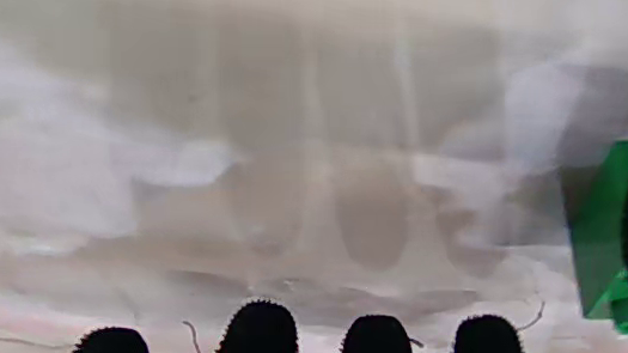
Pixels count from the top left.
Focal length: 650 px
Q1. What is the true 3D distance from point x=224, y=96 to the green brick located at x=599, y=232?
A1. ~7.0 centimeters

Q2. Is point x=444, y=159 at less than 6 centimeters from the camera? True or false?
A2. False

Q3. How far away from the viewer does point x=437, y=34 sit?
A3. ~8.8 centimeters

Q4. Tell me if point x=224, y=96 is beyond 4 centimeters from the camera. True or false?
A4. True

